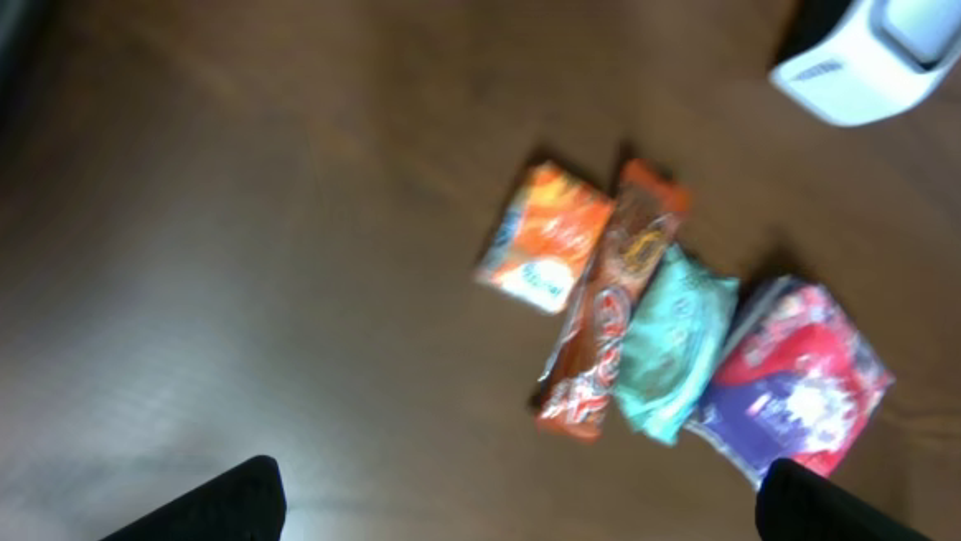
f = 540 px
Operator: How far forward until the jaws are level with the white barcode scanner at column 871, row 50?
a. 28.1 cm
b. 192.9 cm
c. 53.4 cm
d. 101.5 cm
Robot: a
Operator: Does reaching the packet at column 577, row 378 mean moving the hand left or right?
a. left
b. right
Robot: b
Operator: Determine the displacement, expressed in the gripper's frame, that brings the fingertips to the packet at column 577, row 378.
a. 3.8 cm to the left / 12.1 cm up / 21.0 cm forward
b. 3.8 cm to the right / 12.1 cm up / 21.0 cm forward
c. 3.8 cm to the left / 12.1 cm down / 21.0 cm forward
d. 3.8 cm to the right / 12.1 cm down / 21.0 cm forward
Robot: d
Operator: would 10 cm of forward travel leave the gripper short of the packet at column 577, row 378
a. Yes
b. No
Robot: a
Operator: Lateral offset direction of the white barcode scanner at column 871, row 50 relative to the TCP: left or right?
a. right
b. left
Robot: a
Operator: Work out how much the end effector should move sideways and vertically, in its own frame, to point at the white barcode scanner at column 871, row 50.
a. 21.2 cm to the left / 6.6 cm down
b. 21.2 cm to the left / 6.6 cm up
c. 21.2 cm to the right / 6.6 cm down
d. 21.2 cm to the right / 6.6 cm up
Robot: d
